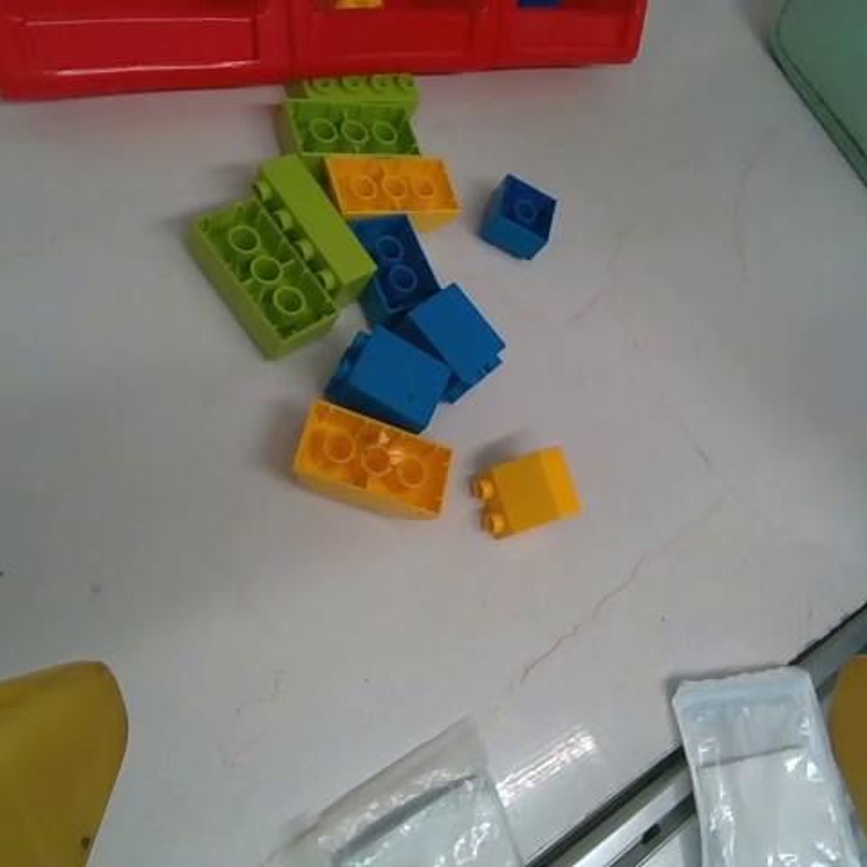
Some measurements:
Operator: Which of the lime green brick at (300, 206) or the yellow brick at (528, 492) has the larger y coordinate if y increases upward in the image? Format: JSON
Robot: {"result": "the lime green brick"}
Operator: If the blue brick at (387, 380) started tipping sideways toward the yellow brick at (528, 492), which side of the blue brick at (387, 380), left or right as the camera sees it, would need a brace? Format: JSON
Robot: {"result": "right"}
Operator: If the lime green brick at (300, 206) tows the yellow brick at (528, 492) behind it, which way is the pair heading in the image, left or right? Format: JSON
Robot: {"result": "left"}
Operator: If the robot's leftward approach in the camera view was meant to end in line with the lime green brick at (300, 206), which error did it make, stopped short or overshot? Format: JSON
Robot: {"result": "stopped short"}
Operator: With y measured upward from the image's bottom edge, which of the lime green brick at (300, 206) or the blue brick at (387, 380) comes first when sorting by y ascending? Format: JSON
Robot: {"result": "the blue brick"}
